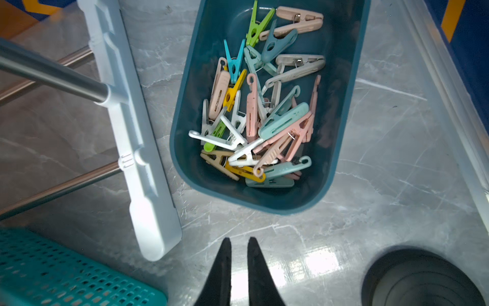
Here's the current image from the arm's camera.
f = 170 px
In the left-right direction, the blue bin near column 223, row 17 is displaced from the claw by 2 centimeters to the left.
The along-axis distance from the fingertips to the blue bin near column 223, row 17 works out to 21 centimeters.
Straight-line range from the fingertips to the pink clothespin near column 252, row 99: 15 centimeters.
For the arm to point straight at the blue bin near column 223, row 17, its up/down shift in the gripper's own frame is 13 centimeters up.
